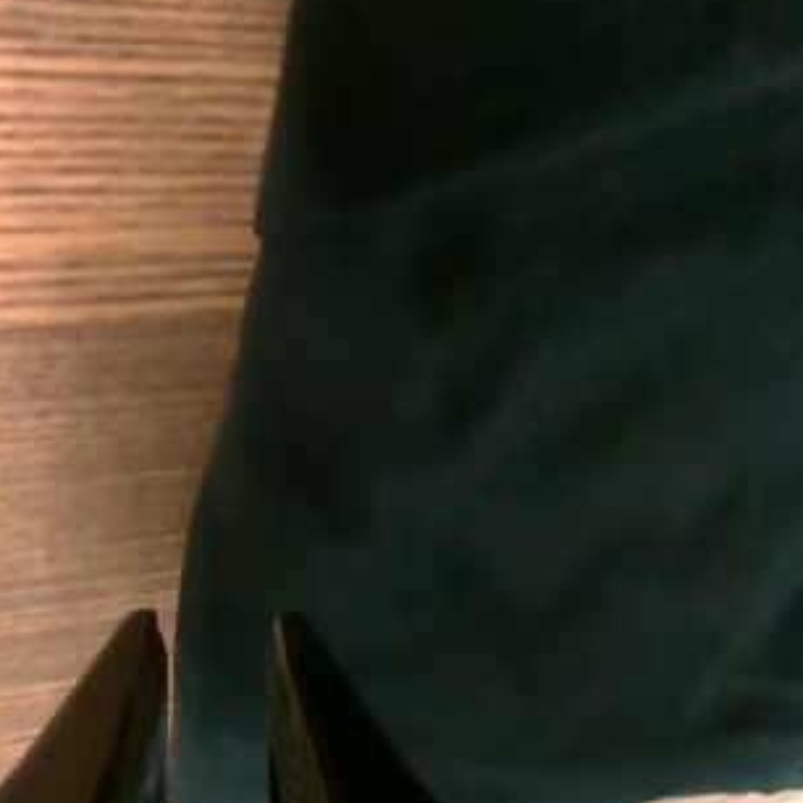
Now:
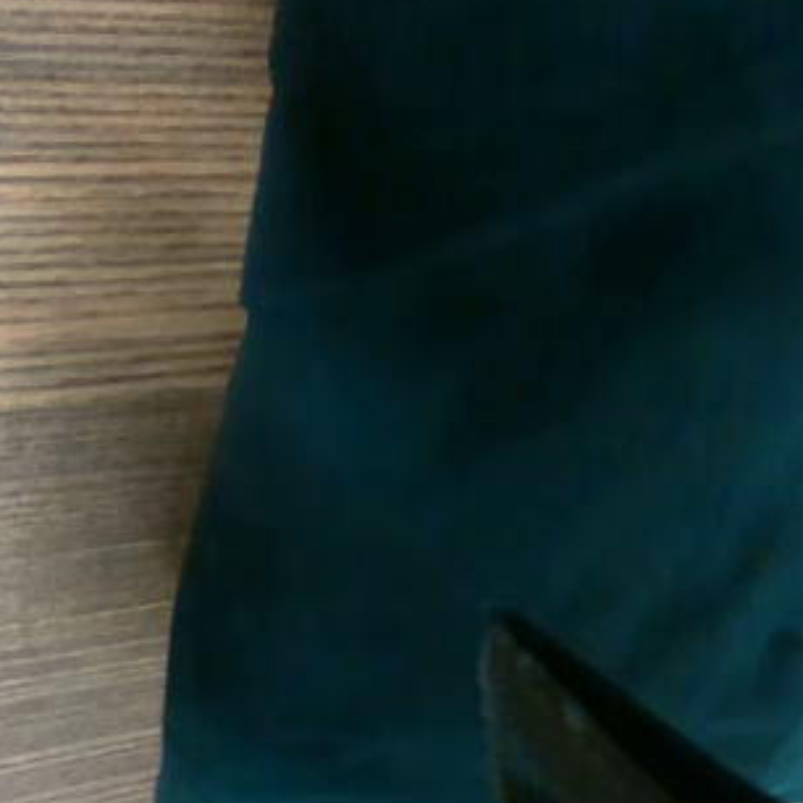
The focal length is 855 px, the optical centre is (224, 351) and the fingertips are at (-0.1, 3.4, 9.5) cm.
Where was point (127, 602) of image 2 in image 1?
[156, 531]
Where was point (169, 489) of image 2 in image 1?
[204, 415]
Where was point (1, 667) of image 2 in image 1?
[26, 594]
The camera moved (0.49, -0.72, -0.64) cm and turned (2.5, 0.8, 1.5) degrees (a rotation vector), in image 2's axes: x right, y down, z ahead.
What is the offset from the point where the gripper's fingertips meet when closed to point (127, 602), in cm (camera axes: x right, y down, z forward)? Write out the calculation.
In image 1: (156, 531)
Lens distortion: small
Corrected for the turn = (156, 531) rotated by (-2.5, -0.8, -1.5) degrees = (148, 572)
Shift in y = 572 - 602 = -30 px
Pixels from centre = 572 - 351 = 221 px
Depth = (focal length * move down - pixels from centre * move ahead) / shift = (855 * (-0.72) - 221 * (-0.64)) / (-30) = (-615.6 - (-141.44)) / (-30) = -474.16 / (-30) = 15.8 cm
Right of the camera = (x - centre x) * depth / focal length = (127 - 224) * 15.8 / 855 = -1.8 cm
Down from the camera = (y - centre y) * depth / focal length = (602 - 351) * 15.8 / 855 = 4.6 cm
Offset = (right, down, depth) - fingertips = (-1.8, 4.6, 15.8) - (-0.1, 3.4, 9.5) = (-1.7, 1.2, 6.3) cm
Between the fingers? no
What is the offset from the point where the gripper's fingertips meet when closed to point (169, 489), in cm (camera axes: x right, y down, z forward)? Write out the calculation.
In image 1: (204, 415)
Lens distortion: small
Corrected for the turn = (204, 415) rotated by (-2.5, -0.8, -1.5) degrees = (194, 453)
Shift in y = 453 - 489 = -36 px
Pixels from centre = 453 - 351 = 102 px
Depth = (focal length * move down - pixels from centre * move ahead) / shift = (855 * (-0.72) - 102 * (-0.64)) / (-36) = (-615.6 - (-65.28)) / (-36) = -550.32 / (-36) = 15.3 cm
Right of the camera = (x - centre x) * depth / focal length = (169 - 224) * 15.3 / 855 = -1.0 cm
Down from the camera = (y - centre y) * depth / focal length = (489 - 351) * 15.3 / 855 = 2.5 cm
Offset = (right, down, depth) - fingertips = (-1.0, 2.5, 15.3) - (-0.1, 3.4, 9.5) = (-0.9, -0.9, 5.8) cm
Between the fingers? no
